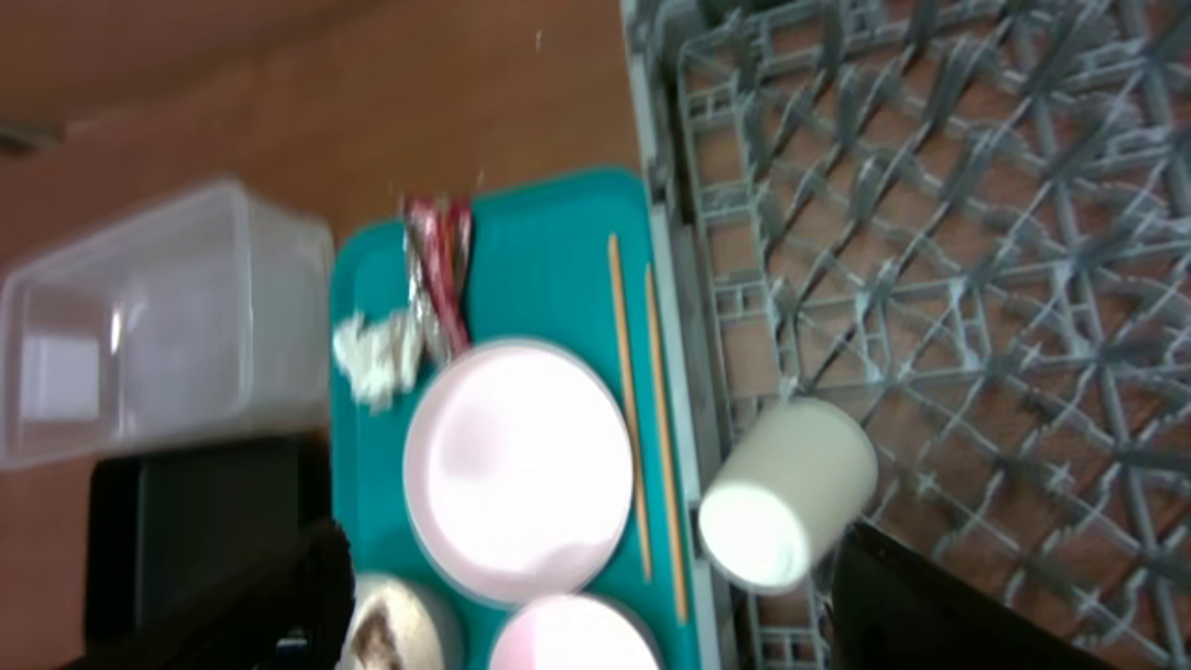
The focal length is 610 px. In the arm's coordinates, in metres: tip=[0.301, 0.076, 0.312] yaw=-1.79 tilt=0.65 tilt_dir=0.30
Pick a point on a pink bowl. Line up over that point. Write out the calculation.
Pink bowl: at (518, 455)
Where the gripper would land: (748, 454)
Error right in the picture ≈ -0.181 m
Error up in the picture ≈ -0.013 m
Picture right, in the arm's axes = (cos(yaw), sin(yaw)) = (cos(-1.79), sin(-1.79)) = (-0.217, -0.976)
Picture up, in the arm's axes = (-sin(yaw), cos(yaw)) = (0.976, -0.217)
Move = error right × picture right + error up × picture up = -0.181 × (-0.217, -0.976) + (-0.013) × (0.976, -0.217) = (0.027, 0.179) m
Goal = tip + move = (0.301, 0.076) + (0.027, 0.179) = (0.328, 0.255) m
Length of the move = √(0.027² + 0.179²) = 0.181 m
Lined up before moving (within 0.02 m)? 0.181 ≥ 0.02, so no
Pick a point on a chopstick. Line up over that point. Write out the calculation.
Chopstick: at (615, 242)
Where the gripper would land: (748, 454)
Error right in the picture ≈ -0.104 m
Error up in the picture ≈ 0.144 m
Picture right, in the arm's axes = (cos(yaw), sin(yaw)) = (cos(-1.79), sin(-1.79)) = (-0.217, -0.976)
Picture up, in the arm's axes = (-sin(yaw), cos(yaw)) = (0.976, -0.217)
Move = error right × picture right + error up × picture up = -0.104 × (-0.217, -0.976) + 0.144 × (0.976, -0.217) = (0.163, 0.070) m
Goal = tip + move = (0.301, 0.076) + (0.163, 0.070) = (0.464, 0.146) m
Length of the move = √(0.163² + 0.070²) = 0.177 m
Lined up before moving (within 0.02 m)? 0.177 ≥ 0.02, so no
